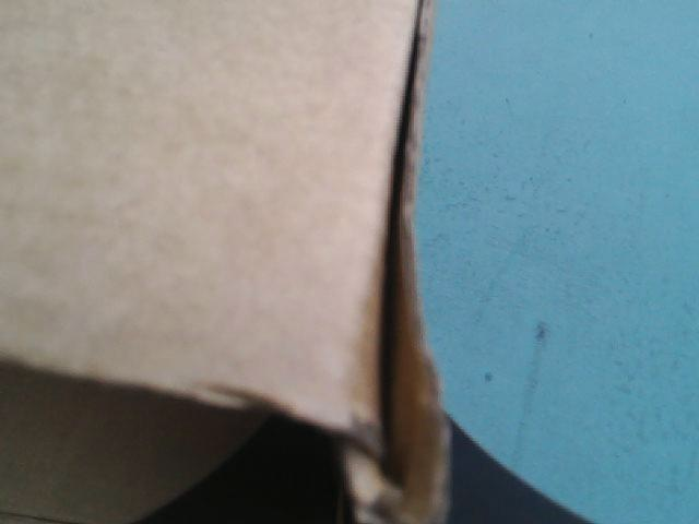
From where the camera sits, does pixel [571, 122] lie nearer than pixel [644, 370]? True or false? False.
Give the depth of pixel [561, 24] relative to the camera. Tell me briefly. That's 368 millimeters.
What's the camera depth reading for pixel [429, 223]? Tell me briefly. It's roughly 292 millimeters from the lens.
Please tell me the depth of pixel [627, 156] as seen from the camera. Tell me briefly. The depth is 325 millimeters.
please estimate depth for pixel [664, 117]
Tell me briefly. Approximately 341 millimeters.
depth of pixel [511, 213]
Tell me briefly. I'd say 300 millimeters.
